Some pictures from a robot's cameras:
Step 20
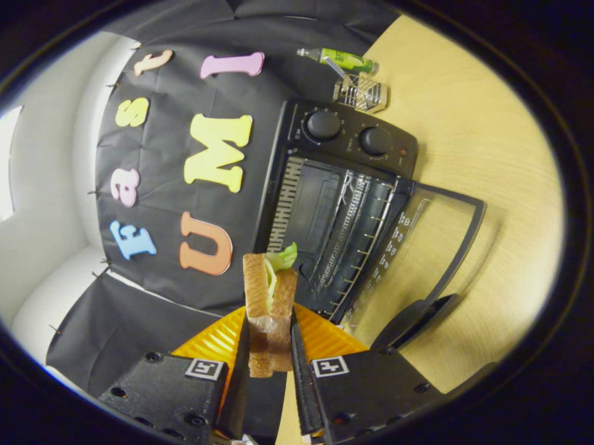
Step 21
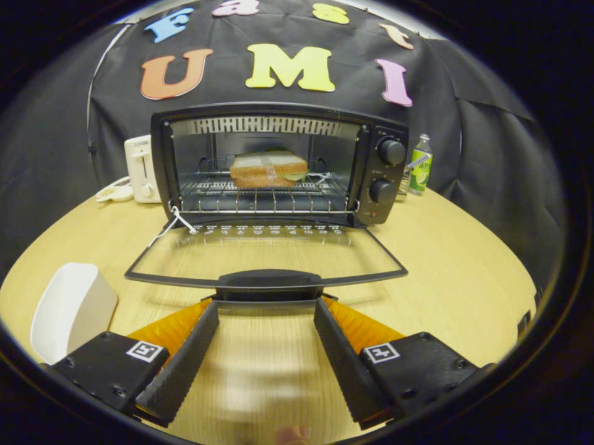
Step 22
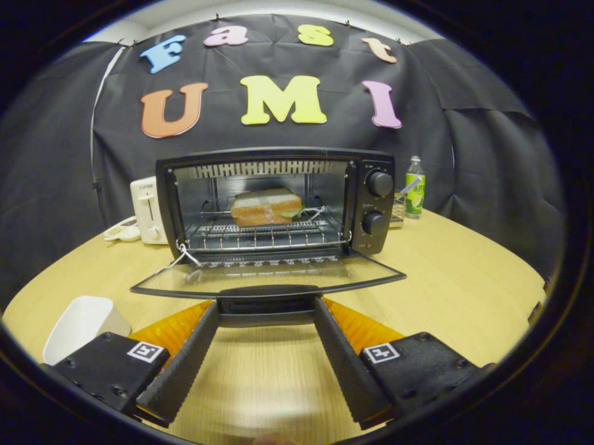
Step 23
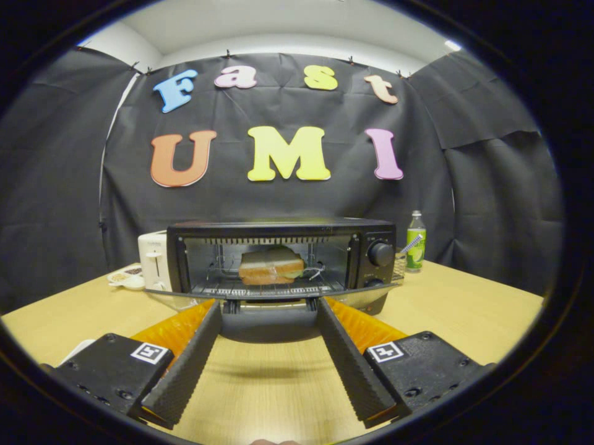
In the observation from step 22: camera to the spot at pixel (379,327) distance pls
0.096 meters
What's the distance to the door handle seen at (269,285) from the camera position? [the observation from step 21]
0.144 meters
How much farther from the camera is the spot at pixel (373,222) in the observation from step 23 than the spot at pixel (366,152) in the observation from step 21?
0.057 meters
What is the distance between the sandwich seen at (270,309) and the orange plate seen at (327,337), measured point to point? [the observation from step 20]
0.043 meters
